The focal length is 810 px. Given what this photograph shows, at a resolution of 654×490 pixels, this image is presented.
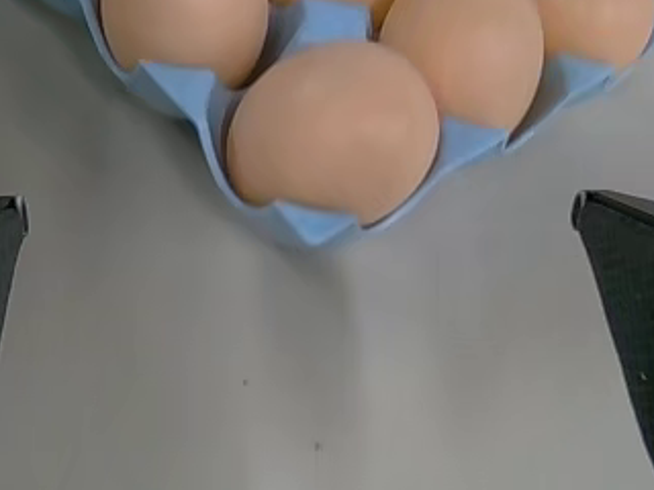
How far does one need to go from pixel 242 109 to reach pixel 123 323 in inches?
1.66

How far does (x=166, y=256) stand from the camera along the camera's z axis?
150 mm

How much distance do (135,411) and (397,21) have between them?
8.7 cm

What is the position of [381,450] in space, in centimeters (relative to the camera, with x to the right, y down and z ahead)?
(0.8, 3.2, 13.4)

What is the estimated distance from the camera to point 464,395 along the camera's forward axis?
0.470ft

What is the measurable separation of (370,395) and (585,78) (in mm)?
77

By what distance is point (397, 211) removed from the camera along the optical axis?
14.1 cm

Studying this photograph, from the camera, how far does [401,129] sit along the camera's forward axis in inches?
5.21

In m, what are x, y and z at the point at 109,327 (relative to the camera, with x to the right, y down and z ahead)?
(-0.037, 0.014, 0.137)

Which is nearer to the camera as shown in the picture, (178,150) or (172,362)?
(172,362)

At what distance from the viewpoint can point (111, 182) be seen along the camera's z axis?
0.158m

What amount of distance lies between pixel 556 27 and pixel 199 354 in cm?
9.9

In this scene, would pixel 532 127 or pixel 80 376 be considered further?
pixel 532 127

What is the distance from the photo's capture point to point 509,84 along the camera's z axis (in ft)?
0.501

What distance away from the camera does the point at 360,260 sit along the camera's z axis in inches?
6.25

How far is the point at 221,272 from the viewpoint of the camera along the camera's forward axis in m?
0.150

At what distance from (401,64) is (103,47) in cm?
5.8

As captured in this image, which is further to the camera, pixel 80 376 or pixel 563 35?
pixel 563 35

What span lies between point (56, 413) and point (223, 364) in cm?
2.8

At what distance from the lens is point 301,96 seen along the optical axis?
13.3cm

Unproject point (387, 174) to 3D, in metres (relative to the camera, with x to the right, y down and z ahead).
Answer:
(0.010, -0.012, 0.133)
